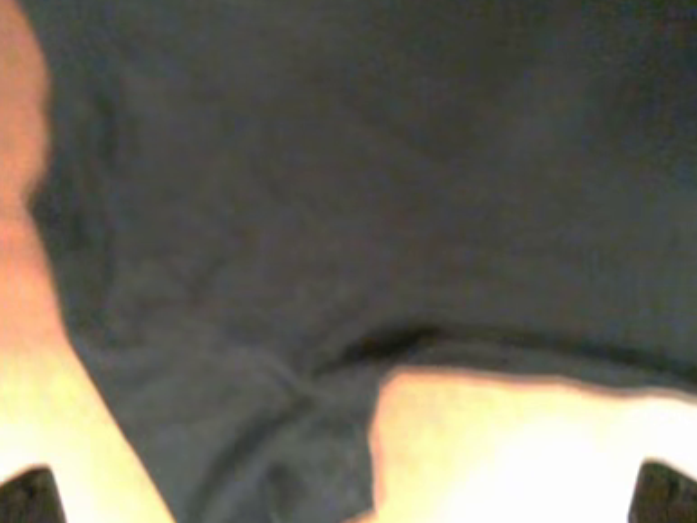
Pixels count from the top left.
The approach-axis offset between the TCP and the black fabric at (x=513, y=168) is 29.7cm.
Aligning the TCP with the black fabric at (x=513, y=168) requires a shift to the right.
